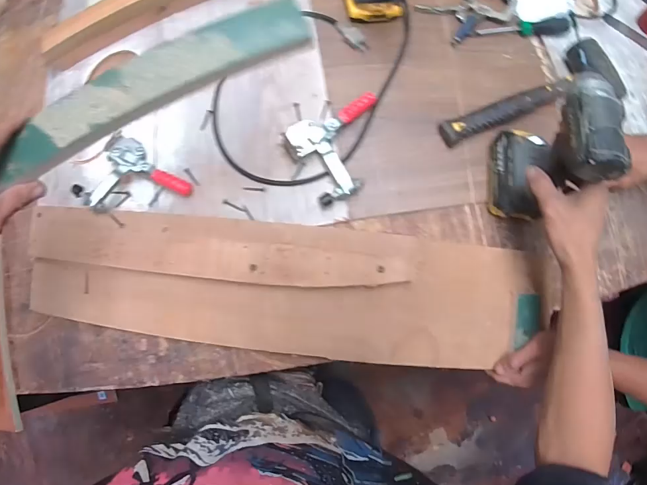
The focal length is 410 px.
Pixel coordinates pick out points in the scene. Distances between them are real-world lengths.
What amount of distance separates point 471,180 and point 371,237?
17.9cm

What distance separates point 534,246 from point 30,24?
1042 mm

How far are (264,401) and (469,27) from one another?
647mm

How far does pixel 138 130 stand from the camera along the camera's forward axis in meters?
0.549

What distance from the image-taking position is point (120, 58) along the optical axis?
55.6 centimetres

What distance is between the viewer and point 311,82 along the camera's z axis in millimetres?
554

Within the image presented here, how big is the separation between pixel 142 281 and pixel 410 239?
1.129ft

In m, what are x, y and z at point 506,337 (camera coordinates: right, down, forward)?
(0.241, 0.123, 0.489)

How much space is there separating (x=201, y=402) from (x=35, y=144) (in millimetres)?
404

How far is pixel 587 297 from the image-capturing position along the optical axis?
13.43 inches

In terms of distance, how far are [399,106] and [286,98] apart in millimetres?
160

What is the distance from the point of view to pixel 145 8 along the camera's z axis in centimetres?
54.5

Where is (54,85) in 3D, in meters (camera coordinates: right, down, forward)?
(-0.463, -0.277, 0.556)

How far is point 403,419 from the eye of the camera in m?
1.274

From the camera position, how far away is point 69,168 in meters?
0.564

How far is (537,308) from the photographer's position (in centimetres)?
47.8

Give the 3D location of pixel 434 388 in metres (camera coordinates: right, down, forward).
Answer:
(0.376, 0.491, 1.280)

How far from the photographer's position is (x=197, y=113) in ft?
1.803
